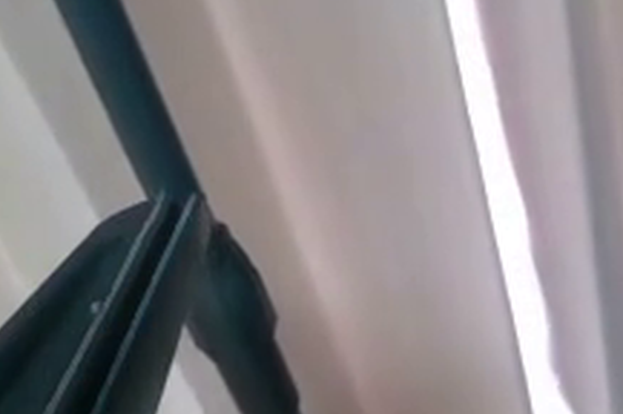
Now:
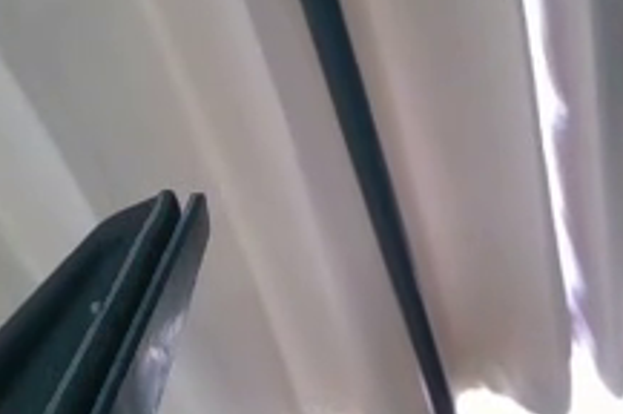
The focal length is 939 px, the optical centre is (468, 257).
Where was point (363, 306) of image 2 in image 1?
out of view
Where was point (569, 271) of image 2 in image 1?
out of view
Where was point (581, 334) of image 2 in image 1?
out of view
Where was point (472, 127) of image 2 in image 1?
out of view
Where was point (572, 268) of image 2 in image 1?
out of view
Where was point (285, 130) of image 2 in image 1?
out of view
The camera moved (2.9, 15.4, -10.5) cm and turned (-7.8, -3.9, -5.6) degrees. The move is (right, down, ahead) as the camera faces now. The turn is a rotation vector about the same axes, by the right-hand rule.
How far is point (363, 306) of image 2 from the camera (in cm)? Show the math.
Same point in image 1: out of view, so can't triangulate
Depth: about 92.5 cm
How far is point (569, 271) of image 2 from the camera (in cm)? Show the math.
Same point in image 1: out of view, so can't triangulate
Depth: about 96.1 cm
